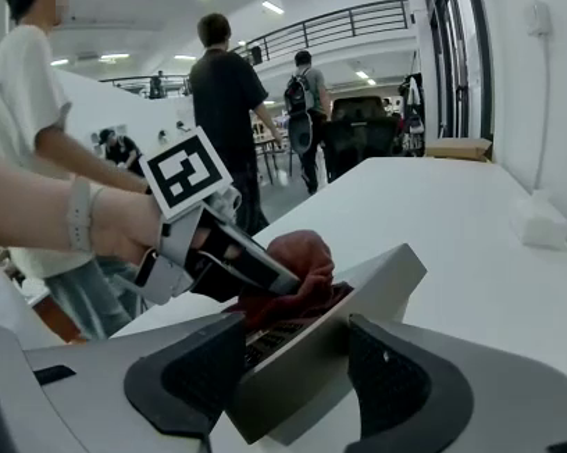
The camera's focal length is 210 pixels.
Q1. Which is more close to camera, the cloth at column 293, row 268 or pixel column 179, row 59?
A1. The cloth at column 293, row 268 is closer to the camera.

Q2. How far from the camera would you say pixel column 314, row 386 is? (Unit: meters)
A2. The depth is 0.101 m.

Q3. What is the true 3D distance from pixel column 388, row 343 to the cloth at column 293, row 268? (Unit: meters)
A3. Close to 0.152 m.

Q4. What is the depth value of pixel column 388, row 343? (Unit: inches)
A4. Roughly 2.8 in from the viewpoint.

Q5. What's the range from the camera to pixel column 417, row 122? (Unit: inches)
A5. 133.0 in or so.

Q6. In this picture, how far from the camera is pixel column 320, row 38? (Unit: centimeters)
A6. Close to 398.0 cm.

